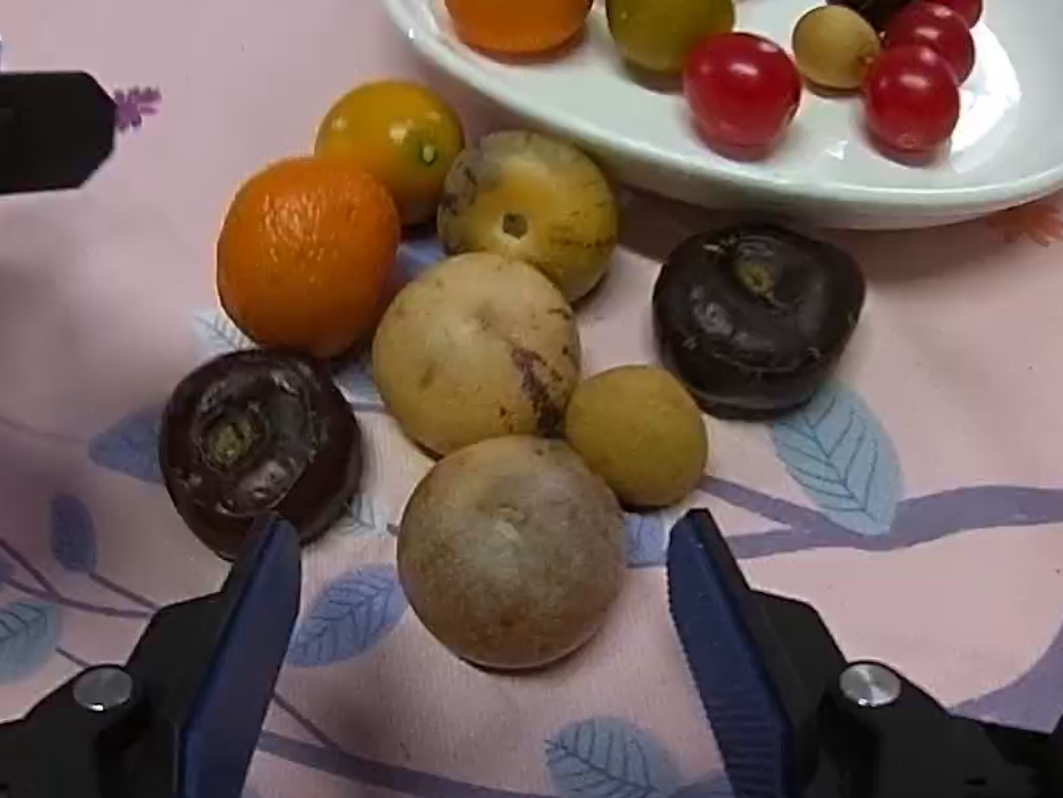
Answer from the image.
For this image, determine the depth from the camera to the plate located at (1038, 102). 21.7 cm.
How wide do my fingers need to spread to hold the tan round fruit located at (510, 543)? I'd put it at 3.8 cm.
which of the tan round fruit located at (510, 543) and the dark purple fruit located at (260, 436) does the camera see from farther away The dark purple fruit, I'd say.
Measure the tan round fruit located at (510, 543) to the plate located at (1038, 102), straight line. Looks like 22.8 cm.
